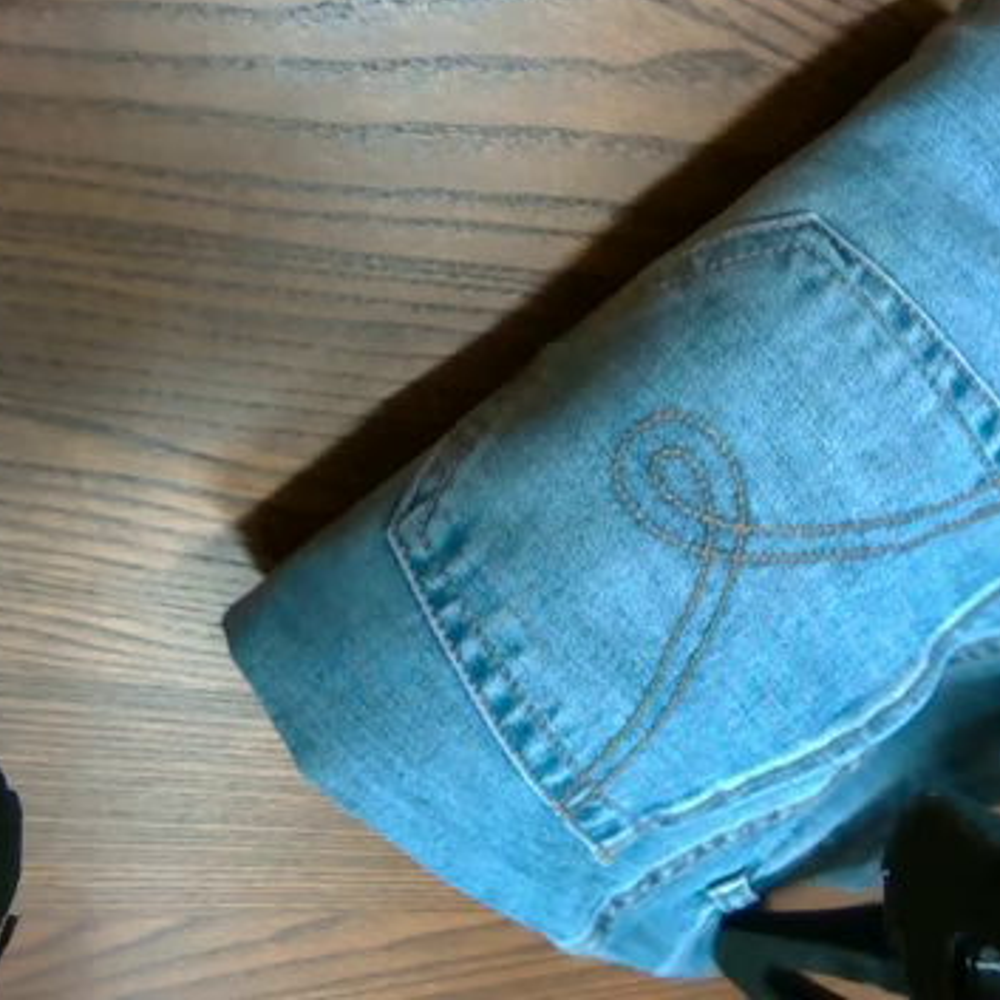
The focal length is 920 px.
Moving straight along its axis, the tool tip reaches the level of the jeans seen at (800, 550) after 10 cm.
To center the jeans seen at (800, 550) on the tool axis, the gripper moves 8 cm right and 3 cm down.
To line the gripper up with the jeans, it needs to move 8 cm right.
